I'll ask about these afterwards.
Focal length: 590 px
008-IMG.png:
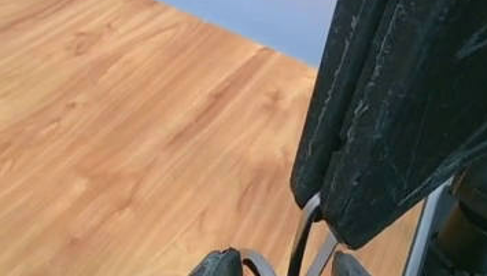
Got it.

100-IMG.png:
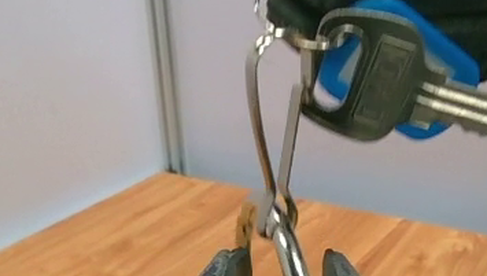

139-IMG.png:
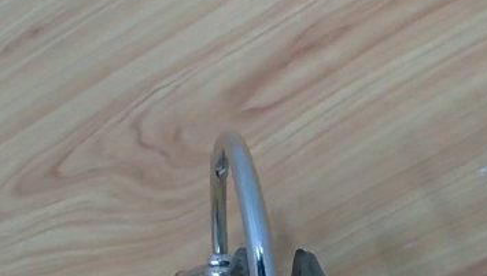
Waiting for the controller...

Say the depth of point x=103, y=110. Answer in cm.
Maybe 24.5 centimeters.
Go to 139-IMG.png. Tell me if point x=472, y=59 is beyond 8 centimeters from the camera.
Yes
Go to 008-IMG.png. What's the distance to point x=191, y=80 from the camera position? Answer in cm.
The depth is 70.5 centimeters.
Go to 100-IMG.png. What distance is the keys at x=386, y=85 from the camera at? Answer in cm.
Somewhere near 11.0 centimeters.
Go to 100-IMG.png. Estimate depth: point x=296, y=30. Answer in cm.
Depth: 10.8 centimeters.
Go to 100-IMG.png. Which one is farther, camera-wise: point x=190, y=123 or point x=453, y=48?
I'd go with point x=190, y=123.
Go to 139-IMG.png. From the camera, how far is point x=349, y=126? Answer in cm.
The camera is 20.0 centimeters from point x=349, y=126.
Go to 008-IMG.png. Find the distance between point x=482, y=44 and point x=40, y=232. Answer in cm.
~45.3 centimeters
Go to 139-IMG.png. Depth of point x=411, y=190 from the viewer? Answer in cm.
It's roughly 18.4 centimeters from the lens.
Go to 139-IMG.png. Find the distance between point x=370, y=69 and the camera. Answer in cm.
Around 20.2 centimeters.
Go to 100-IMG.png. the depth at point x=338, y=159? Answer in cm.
Approximately 93.9 centimeters.
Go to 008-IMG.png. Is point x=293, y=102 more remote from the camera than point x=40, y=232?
Yes
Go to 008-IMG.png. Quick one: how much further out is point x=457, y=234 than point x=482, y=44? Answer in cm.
Close to 42.2 centimeters.
